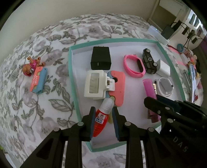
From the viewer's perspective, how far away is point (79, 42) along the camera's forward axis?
0.667 feet

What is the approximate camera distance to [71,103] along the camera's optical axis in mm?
157

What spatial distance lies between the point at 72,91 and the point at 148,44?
27.5cm

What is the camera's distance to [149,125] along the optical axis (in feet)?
0.487

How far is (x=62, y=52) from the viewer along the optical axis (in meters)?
0.191

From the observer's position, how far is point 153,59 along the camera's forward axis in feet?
0.526

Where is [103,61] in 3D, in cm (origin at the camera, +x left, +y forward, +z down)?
(0.0, 15.3, -5.6)

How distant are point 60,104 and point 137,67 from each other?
0.675 ft

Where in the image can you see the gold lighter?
(155,89)

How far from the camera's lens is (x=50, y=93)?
16.0 centimetres

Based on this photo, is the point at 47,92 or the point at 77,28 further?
the point at 77,28

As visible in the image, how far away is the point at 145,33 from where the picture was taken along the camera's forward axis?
0.243m

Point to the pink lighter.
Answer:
[148, 87]

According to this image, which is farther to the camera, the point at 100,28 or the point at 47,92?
the point at 100,28

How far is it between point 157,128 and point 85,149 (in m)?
0.178

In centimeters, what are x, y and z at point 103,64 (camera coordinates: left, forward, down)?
(-0.1, 15.9, -5.0)

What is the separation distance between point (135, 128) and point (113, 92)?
8.4cm

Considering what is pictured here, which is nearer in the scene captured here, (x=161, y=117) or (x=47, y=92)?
(x=161, y=117)

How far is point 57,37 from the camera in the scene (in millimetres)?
203
